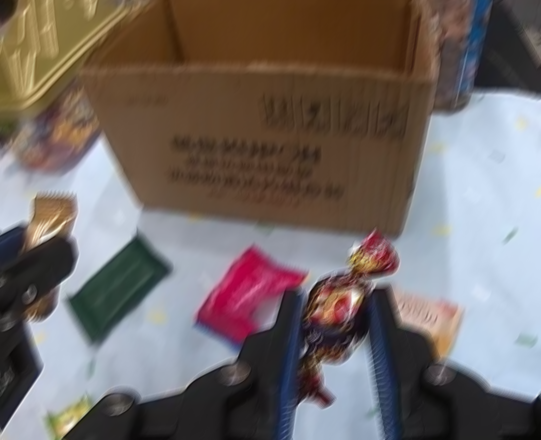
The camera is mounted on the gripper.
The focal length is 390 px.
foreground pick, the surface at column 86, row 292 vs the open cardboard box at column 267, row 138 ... the open cardboard box at column 267, row 138
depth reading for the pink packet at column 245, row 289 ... 25.4 cm
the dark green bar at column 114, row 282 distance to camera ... 29.1 cm
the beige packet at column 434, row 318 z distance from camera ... 22.5 cm
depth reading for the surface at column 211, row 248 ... 31.2 cm
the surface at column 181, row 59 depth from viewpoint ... 36.7 cm
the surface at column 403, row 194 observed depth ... 24.8 cm
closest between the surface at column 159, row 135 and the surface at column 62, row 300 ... the surface at column 159, row 135
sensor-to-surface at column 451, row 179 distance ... 32.1 cm
